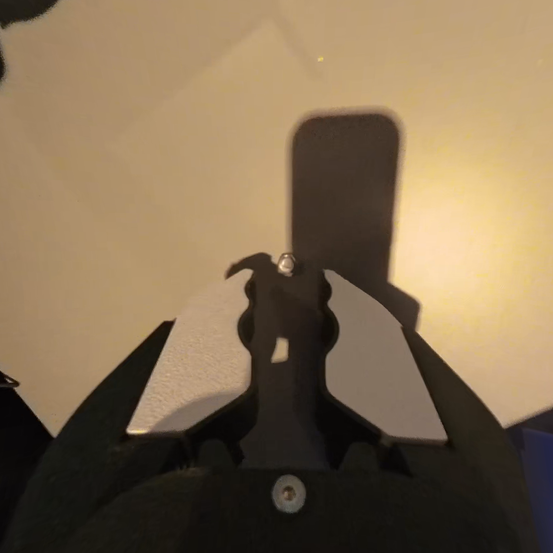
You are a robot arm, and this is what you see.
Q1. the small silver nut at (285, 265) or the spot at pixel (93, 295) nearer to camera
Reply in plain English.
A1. The small silver nut at (285, 265), I think.

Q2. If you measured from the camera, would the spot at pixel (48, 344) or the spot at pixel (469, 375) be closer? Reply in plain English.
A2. The nearer one is the spot at pixel (469, 375).

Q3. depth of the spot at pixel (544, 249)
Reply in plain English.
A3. The spot at pixel (544, 249) sits about 0.113 m away.

